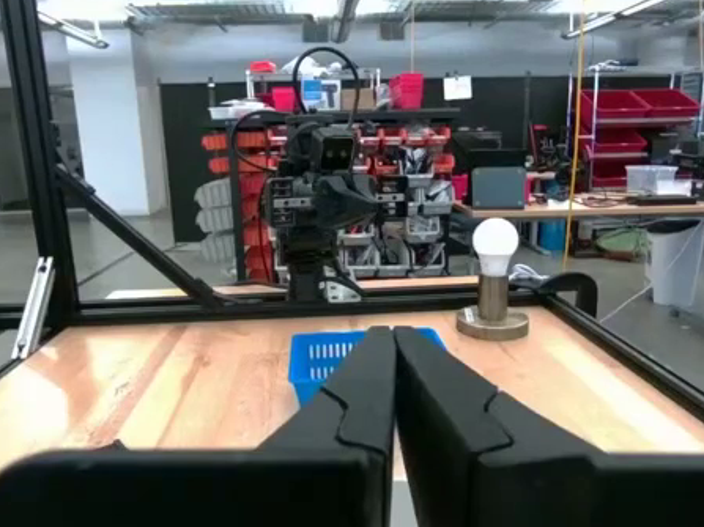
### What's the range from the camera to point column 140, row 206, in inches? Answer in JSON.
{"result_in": 187.3}

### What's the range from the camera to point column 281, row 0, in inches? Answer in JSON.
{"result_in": 166.7}

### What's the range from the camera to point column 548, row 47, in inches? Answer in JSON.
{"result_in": 177.1}

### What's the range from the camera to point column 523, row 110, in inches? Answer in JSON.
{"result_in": 163.5}

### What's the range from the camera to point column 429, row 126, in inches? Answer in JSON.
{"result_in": 89.1}

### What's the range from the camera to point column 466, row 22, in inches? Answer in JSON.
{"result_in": 175.1}

